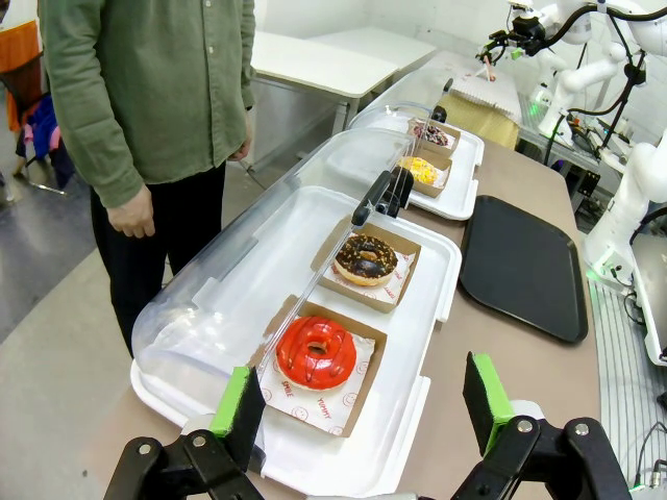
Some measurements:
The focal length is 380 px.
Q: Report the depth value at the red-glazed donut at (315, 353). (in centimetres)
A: roughly 41.7cm
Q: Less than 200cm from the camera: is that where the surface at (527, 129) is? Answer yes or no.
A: yes
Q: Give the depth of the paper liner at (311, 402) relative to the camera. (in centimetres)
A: roughly 40.0cm
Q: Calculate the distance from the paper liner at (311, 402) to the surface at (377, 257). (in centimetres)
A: roughly 24.3cm
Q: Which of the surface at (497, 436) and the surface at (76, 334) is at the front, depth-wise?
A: the surface at (497, 436)
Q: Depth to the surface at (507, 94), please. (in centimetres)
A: roughly 181.6cm
